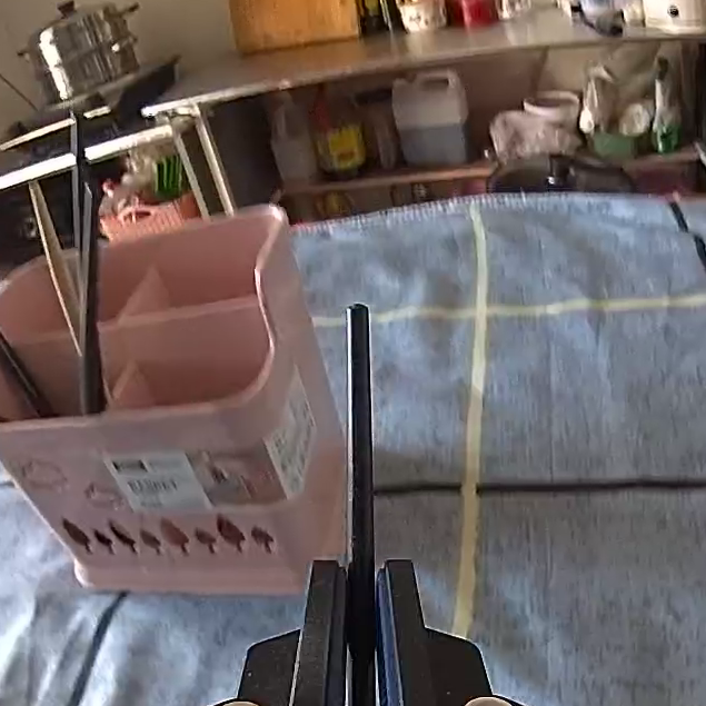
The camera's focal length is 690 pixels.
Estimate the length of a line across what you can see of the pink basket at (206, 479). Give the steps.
Real span ≈ 17.1 cm
Edges: (112, 243), (201, 591)
Apparent span = sqrt((201 - 112)^2 + (591 - 243)^2) = 359 px
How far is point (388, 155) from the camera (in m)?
1.52
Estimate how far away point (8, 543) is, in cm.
36.2
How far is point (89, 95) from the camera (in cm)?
126.5
